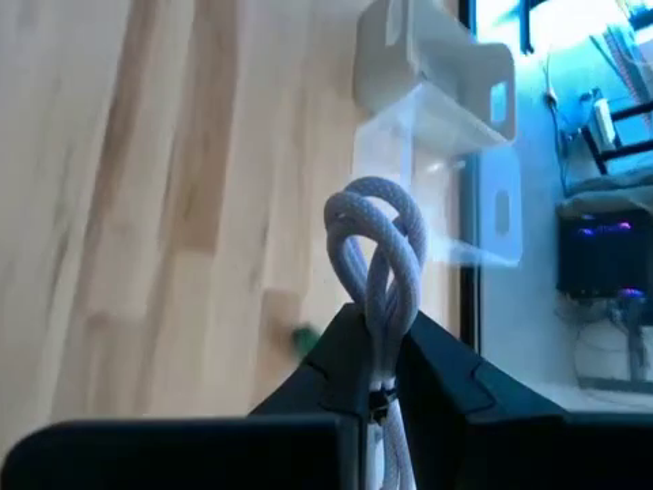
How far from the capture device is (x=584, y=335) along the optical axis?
2.70m

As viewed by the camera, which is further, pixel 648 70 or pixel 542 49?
pixel 648 70

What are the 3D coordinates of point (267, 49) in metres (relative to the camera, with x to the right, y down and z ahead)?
(-0.052, -0.172, 0.389)

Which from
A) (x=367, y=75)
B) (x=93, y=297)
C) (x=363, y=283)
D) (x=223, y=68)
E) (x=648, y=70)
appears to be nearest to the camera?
(x=363, y=283)

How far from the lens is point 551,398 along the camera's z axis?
2.39 meters

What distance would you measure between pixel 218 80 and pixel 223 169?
7.2cm

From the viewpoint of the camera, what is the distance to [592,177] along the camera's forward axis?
3.04m

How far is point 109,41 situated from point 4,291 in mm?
175

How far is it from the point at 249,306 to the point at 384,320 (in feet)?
0.87

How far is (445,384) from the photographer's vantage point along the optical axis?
0.07 meters

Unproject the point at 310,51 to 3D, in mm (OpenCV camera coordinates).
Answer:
(-15, -186, 423)

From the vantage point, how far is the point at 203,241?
326mm

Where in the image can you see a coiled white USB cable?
(374, 242)

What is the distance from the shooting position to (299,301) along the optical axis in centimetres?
37.5

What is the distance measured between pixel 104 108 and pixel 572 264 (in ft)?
9.10

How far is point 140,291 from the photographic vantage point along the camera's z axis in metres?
0.29

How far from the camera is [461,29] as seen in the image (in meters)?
0.50
